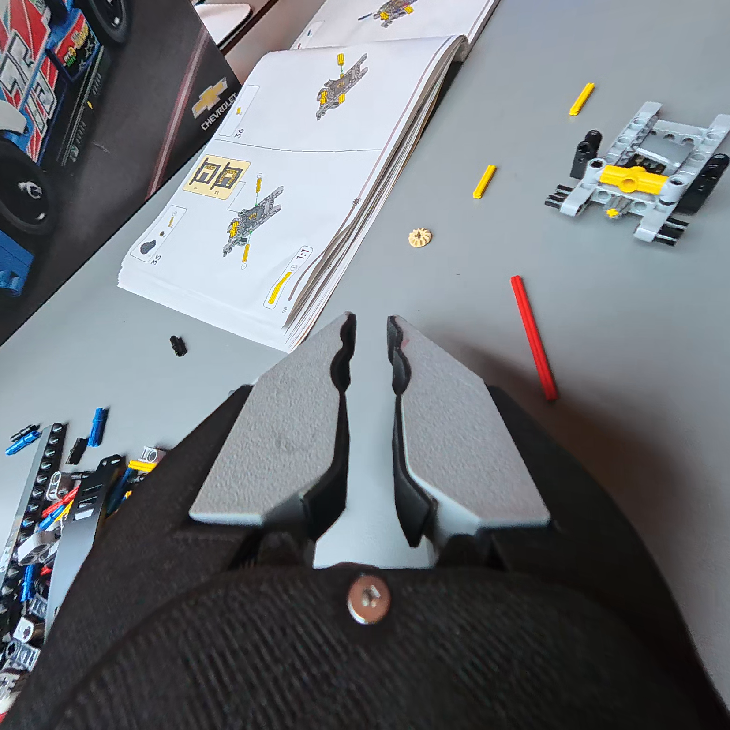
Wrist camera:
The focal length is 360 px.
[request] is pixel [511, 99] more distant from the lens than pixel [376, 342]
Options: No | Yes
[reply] Yes
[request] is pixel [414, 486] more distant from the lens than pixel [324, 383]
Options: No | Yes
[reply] No
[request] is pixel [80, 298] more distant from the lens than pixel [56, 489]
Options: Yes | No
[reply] Yes
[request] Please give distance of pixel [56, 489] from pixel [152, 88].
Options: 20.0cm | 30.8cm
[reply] 30.8cm
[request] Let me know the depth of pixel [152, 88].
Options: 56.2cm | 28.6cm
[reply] 28.6cm
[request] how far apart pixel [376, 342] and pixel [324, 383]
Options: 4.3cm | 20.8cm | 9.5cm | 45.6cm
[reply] 9.5cm
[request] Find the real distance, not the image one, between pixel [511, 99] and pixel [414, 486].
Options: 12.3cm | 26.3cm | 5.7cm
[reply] 26.3cm
